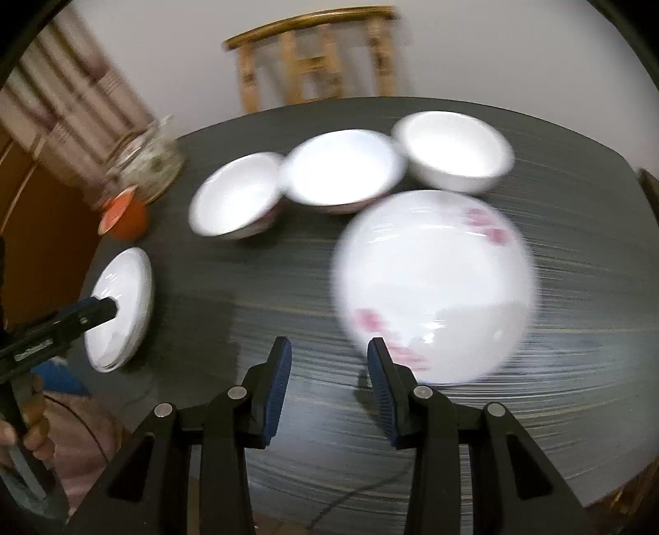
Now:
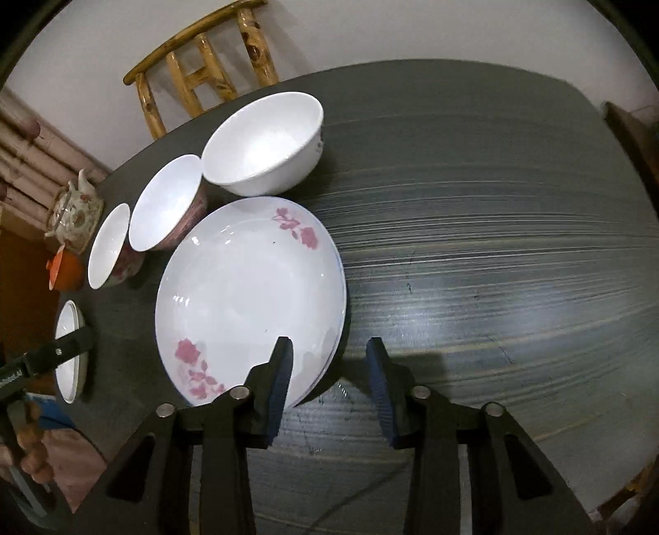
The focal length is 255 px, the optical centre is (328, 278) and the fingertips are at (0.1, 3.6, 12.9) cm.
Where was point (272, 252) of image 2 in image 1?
[458, 243]
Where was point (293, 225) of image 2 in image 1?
[484, 224]
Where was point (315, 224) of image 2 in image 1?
[503, 227]
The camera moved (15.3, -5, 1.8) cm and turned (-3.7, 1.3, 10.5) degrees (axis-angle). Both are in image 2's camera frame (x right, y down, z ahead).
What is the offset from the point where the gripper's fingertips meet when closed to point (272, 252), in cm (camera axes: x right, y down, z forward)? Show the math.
In image 1: (458, 243)
Lens distortion: too large to triangulate
Depth ≈ 19.6 cm
Right of the camera = (x - centre x) * depth / focal length = (272 - 328) * 19.6 / 255 = -4.3 cm
Down from the camera = (y - centre y) * depth / focal length = (252 - 278) * 19.6 / 255 = -2.0 cm
Offset = (right, down, depth) - fingertips = (-4.3, -2.0, 19.6) - (0.1, 3.6, 12.9) = (-4.4, -5.6, 6.7) cm
Between the fingers? no
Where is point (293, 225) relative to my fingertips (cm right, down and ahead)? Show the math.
In image 1: (484, 224)
Lens distortion: too large to triangulate
Depth ≈ 18.4 cm
Right of the camera = (x - centre x) * depth / focal length = (293 - 328) * 18.4 / 255 = -2.5 cm
Down from the camera = (y - centre y) * depth / focal length = (225 - 278) * 18.4 / 255 = -3.8 cm
Offset = (right, down, depth) - fingertips = (-2.5, -3.8, 18.4) - (0.1, 3.6, 12.9) = (-2.6, -7.4, 5.5) cm
Between the fingers? no
